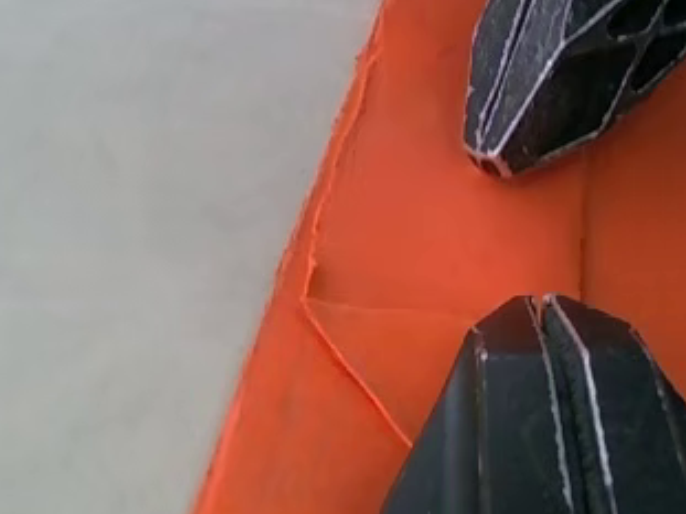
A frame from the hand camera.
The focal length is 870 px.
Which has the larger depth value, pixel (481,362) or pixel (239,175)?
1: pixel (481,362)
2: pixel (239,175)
2: pixel (239,175)
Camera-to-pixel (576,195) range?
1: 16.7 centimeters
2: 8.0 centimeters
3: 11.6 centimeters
3: 11.6 centimeters
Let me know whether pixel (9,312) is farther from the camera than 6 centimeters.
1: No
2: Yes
2: Yes
